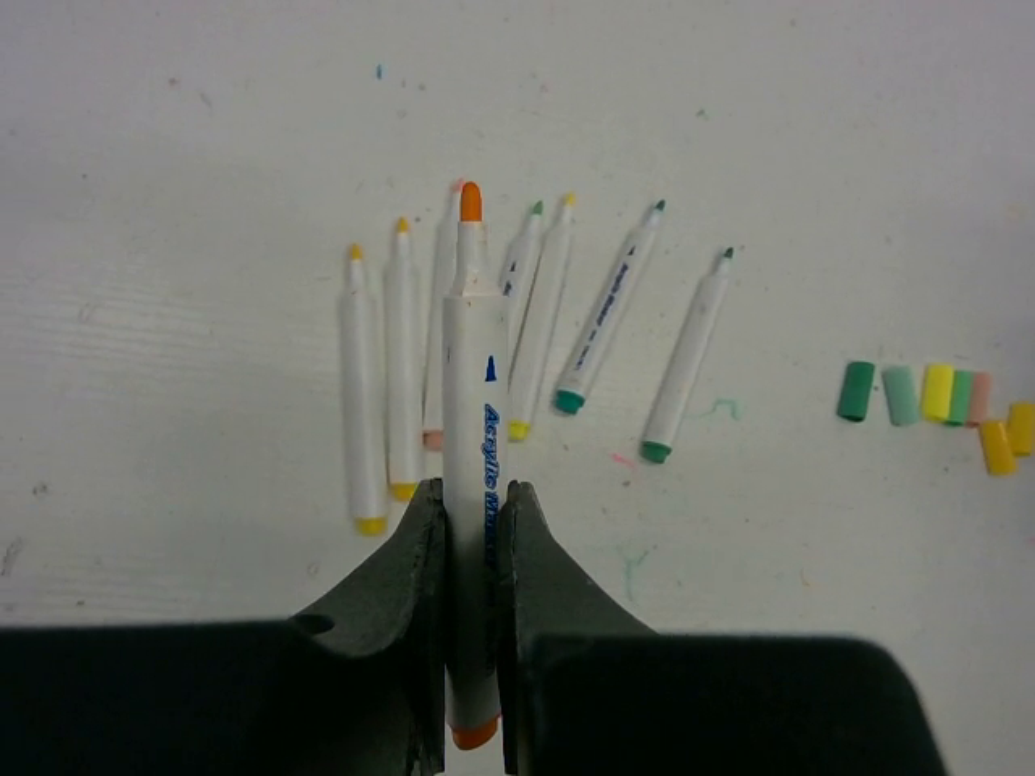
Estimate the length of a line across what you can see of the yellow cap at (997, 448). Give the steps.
True size ≈ 3.0 cm
Endpoints: (992, 421), (1003, 473)
Size in the image = sqrt((1003 - 992)^2 + (473 - 421)^2) = 53 px
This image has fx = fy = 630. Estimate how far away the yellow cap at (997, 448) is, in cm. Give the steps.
Depth = focal length * true size / size in the image = 630 * 3.0 / 53 = 35.7 cm
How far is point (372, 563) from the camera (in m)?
0.096
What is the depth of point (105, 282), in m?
0.221
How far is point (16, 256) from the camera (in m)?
0.213
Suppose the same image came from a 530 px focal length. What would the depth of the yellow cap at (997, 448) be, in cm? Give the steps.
Depth = focal length * true size / size in the image = 530 * 3.0 / 53 = 30.0 cm
